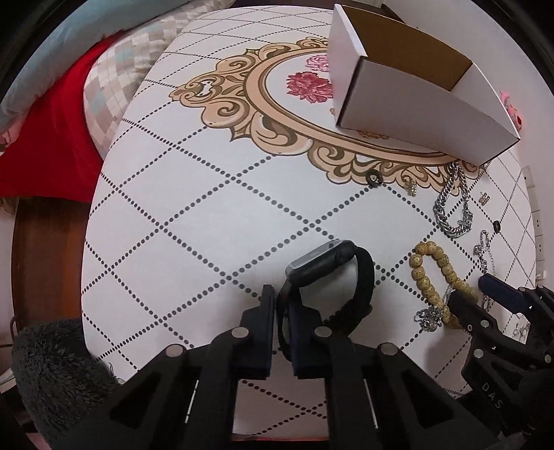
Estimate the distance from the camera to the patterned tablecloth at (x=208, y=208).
5.5 inches.
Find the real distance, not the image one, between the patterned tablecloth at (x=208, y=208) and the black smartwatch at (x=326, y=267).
I'd say 3.4 inches.
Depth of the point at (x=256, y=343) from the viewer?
The depth is 2.8 inches.
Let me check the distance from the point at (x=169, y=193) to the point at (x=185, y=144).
Around 1.7 inches.
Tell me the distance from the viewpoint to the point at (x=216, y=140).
Looks like 6.0 inches.
